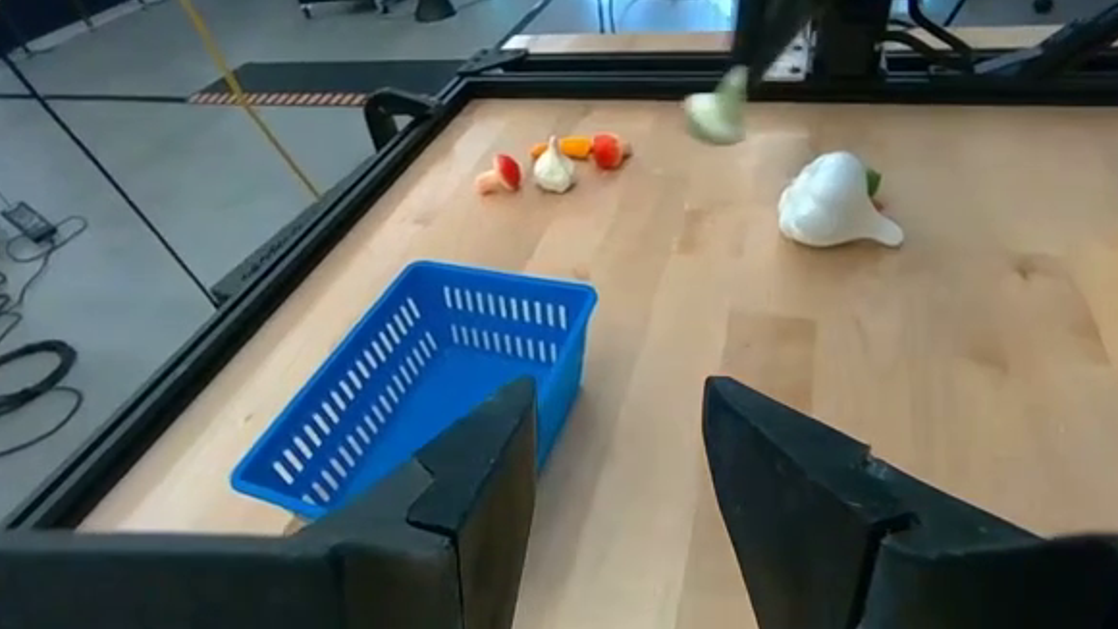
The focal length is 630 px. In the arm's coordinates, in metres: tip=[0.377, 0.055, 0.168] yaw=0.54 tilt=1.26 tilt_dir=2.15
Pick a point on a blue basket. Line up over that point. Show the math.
Blue basket: at (413, 373)
Spot straight below the gripper: below the image
Gap right in the image ≈ -0.116 m
Gap up in the image ≈ 0.180 m
Image right, in the arm's axes = (cos(yaw), sin(yaw)) = (cos(0.54), sin(0.54)) = (0.858, 0.514)
Image up, in the arm's axes = (-sin(yaw), cos(yaw)) = (-0.514, 0.858)
Move = gap right · image right + gap up · image up = -0.116 · (0.858, 0.514) + 0.180 · (-0.514, 0.858) = (-0.192, 0.095) m
Goal = tip + move = (0.377, 0.055) + (-0.192, 0.095) = (0.185, 0.150) m
Length of the move = √((-0.192)² + 0.095²) = 0.214 m
Already lined up (within 0.02 m)? 0.214 ≥ 0.02, so no
